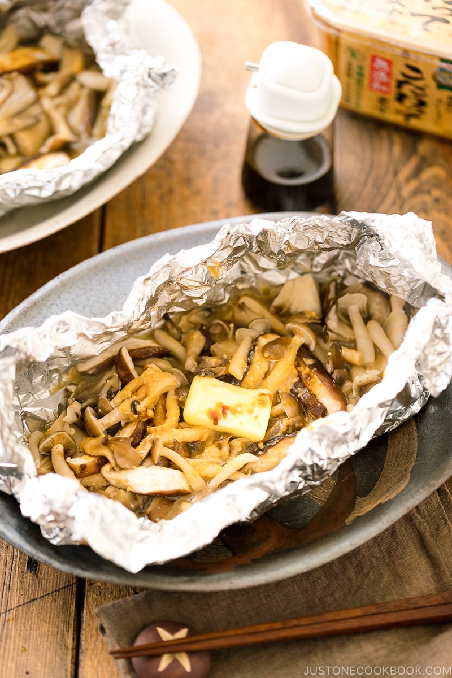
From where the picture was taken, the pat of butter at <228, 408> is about 47.4 centimeters away.
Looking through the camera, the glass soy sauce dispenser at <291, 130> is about 53.7 centimeters away.
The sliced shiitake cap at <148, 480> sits 45.9 centimeters from the camera.
